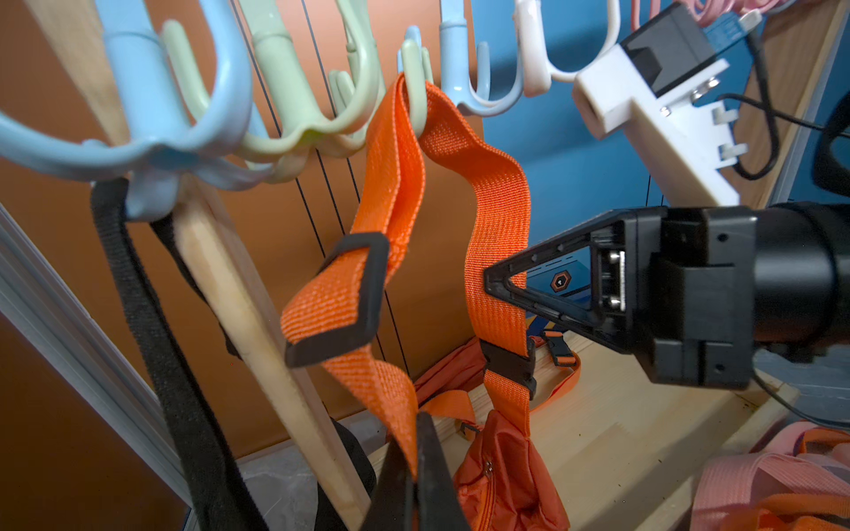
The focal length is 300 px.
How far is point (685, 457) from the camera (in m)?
0.389
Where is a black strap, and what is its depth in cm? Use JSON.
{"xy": [226, 509], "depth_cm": 13.0}
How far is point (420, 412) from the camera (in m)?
0.091
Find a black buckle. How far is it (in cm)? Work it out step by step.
Location: (511, 366)
Opposite edges: (486, 370), (534, 368)
Size in the image = √((534 − 486)² + (370 − 368)²) = 48 px
Real size ≈ 3.3 cm
Depth = focal length × real size / size in the image = 300 × 3.3 / 48 = 20.6 cm
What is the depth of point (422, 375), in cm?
59.3
